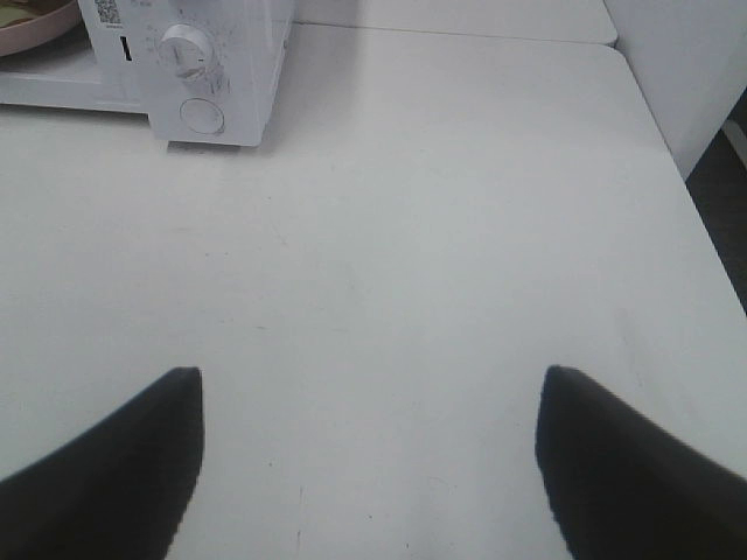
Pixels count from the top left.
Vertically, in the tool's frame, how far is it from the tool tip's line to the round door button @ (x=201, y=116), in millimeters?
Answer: up 8
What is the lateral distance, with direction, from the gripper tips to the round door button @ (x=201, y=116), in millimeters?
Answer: left 135
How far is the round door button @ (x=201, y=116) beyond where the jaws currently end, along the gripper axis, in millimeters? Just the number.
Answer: 401
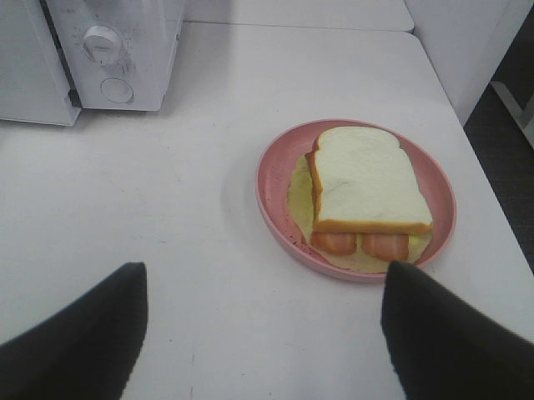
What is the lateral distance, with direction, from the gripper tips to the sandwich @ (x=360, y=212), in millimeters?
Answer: right 92
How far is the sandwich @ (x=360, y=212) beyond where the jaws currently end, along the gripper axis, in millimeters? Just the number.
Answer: 245
